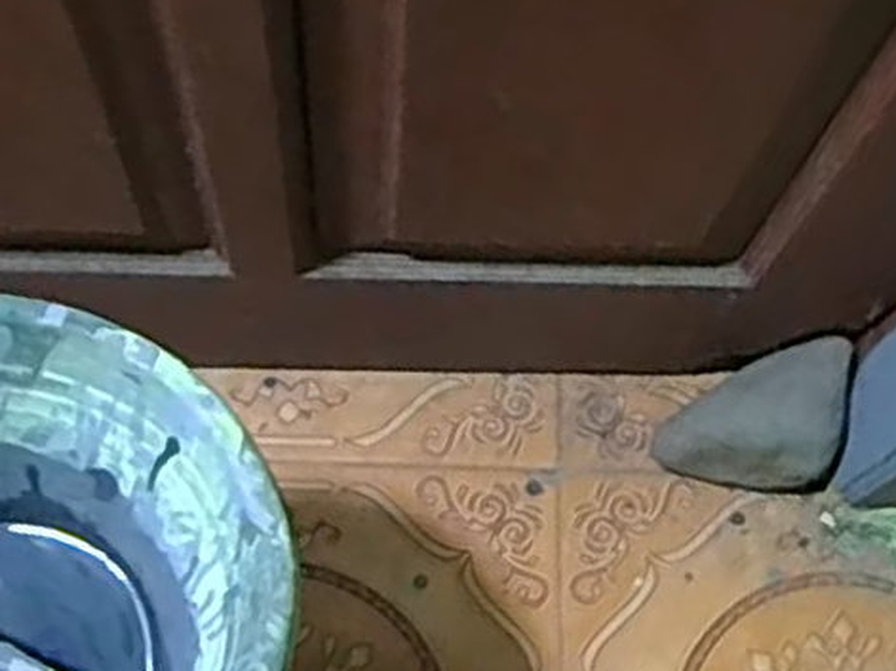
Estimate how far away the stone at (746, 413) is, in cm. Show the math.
Endpoints: (653, 435), (845, 434)
Real size: about 13.8 cm
Size in pixels = sqrt((845 - 653)^2 + (435 - 434)^2) = 192 px
Focal length: about 1220 px
Distance = focal length * real size / size in pixels = 1220 * 13.8 / 192 = 87.7 cm
